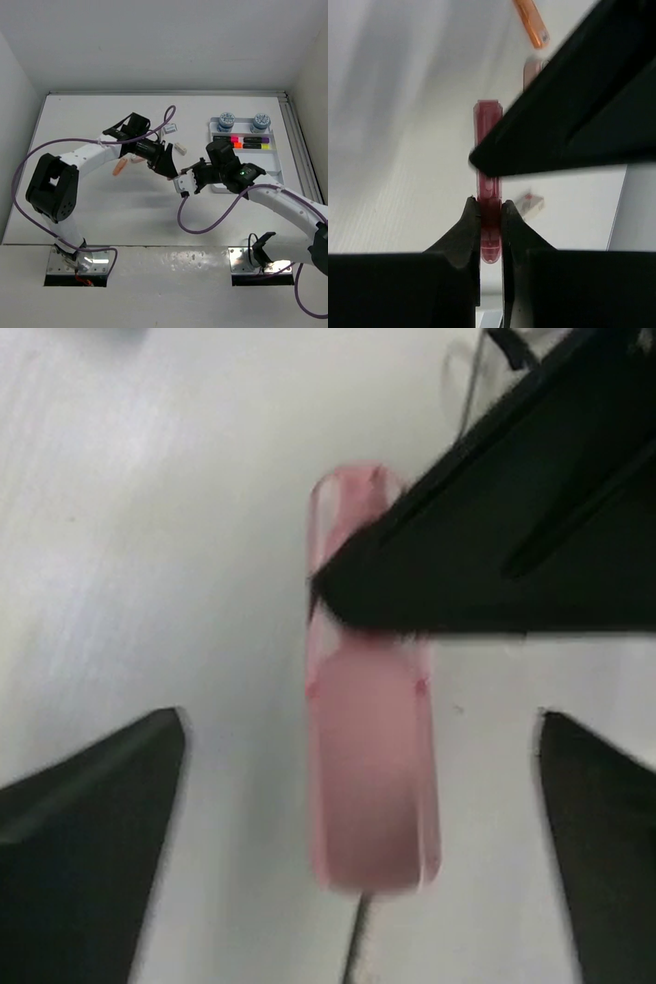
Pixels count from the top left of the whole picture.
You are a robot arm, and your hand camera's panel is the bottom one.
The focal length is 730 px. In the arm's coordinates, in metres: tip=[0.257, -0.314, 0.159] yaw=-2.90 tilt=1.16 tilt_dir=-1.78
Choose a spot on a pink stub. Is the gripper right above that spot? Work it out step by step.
Pink stub: at (370, 783)
Where the gripper would land: (60, 722)
Gap right in the picture ≈ -0.012 m, ignoring height (the point only appears right of the landing spot because of the viewpoint)
Gap up in the picture ≈ -0.009 m
Picture right, in the arm's axes = (cos(yaw), sin(yaw)) = (cos(-2.90), sin(-2.90)) = (-0.971, -0.239)
Picture up, in the arm's axes = (-sin(yaw), cos(yaw)) = (0.239, -0.971)
Move = gap right × picture right + gap up × picture up = -0.012 × (-0.971, -0.239) + (-0.009) × (0.239, -0.971) = (0.010, 0.012) m
Goal = tip + move = (0.257, -0.314) + (0.010, 0.012) = (0.267, -0.302) m
Distance to move = √(0.010² + 0.012²) = 0.016 m
Lined up (within 0.02 m)? 0.016 < 0.02, so yes
